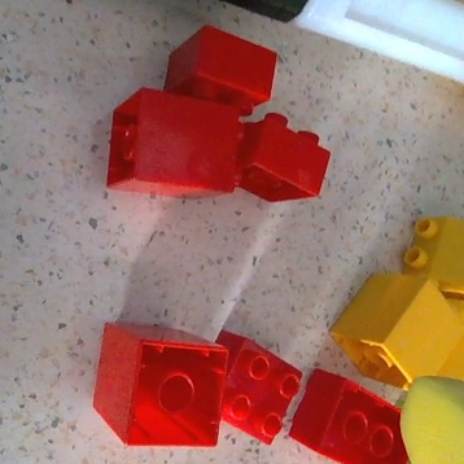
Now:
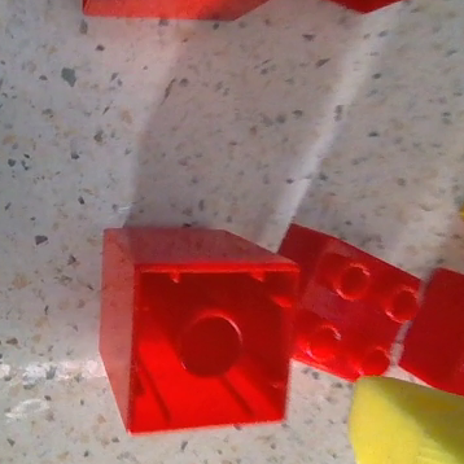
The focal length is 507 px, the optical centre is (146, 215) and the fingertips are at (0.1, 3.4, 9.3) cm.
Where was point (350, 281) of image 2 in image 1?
[257, 367]
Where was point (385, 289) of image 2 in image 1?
[279, 375]
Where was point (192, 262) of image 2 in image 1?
[170, 341]
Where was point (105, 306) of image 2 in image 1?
[99, 375]
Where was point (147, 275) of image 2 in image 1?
[145, 346]
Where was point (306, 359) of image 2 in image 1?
[229, 419]
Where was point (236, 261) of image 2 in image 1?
[194, 343]
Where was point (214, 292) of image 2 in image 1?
[180, 361]
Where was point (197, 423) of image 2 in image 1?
[166, 442]
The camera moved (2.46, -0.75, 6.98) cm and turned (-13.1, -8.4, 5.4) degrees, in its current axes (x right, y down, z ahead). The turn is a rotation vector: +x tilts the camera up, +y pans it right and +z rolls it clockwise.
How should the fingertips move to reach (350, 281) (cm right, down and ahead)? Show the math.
Same point in image 1: (257, 367)
Lens distortion: small
Without the rotation = (257, 367) rotated by (13.1, 8.4, -5.4) degrees = (341, 236)
Shift in y = 236 - 281 = -45 px
Pixels from centre = 236 - 215 = 21 px
Depth = (focal length * move down - pixels from centre * move ahead) / shift = (507 * (-0.75) - 21 * 6.98) / (-45) = (-380.25 - 146.58) / (-45) = -526.83 / (-45) = 11.7 cm
Right of the camera = (x - centre x) * depth / focal length = (350 - 146) * 11.7 / 507 = 4.7 cm
Down from the camera = (y - centre y) * depth / focal length = (281 - 215) * 11.7 / 507 = 1.5 cm
From the fingertips = (right, down, depth) - fingertips = (4.7, 1.5, 11.7) - (0.1, 3.4, 9.3) = (4.6, -1.9, 2.4) cm
Between the fingers? no
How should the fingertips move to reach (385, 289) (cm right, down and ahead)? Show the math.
Same point in image 1: (279, 375)
Lens distortion: small
Without the rotation = (279, 375) rotated by (13.1, 8.4, -5.4) degrees = (364, 242)
Shift in y = 242 - 289 = -47 px
Pixels from centre = 242 - 215 = 27 px
Depth = (focal length * move down - pixels from centre * move ahead) / shift = (507 * (-0.75) - 27 * 6.98) / (-47) = (-380.25 - 188.46) / (-47) = -568.71 / (-47) = 12.1 cm
Right of the camera = (x - centre x) * depth / focal length = (385 - 146) * 12.1 / 507 = 5.7 cm
Down from the camera = (y - centre y) * depth / focal length = (289 - 215) * 12.1 / 507 = 1.8 cm
From the fingertips = (right, down, depth) - fingertips = (5.7, 1.8, 12.1) - (0.1, 3.4, 9.3) = (5.6, -1.6, 2.8) cm
Between the fingers? no
